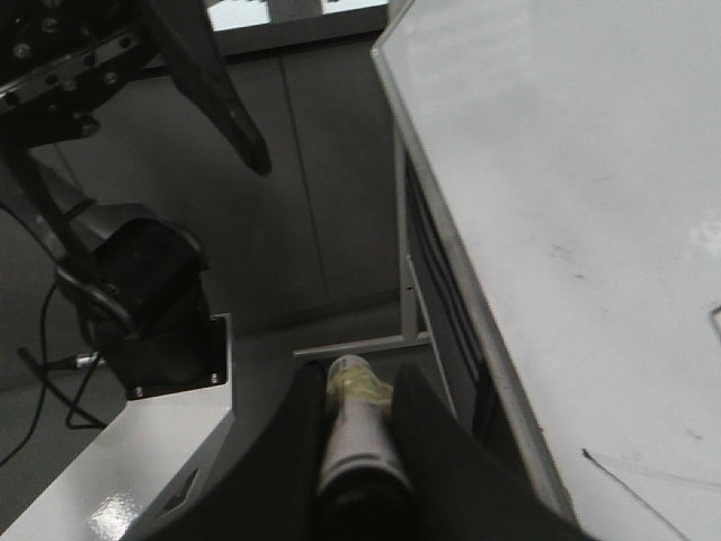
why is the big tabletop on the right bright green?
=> It isn't green, it's white.
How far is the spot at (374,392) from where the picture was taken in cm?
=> Approximately 11.4cm.
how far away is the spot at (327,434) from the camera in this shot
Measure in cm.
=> Approximately 9.5cm.
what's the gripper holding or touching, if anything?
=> Can't tell for sure, but a pale rounded thing with a yellowish patch sits between dark blurry shapes at the bottom.
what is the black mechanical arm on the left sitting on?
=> A white surface
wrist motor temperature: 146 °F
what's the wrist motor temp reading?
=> 146 °F
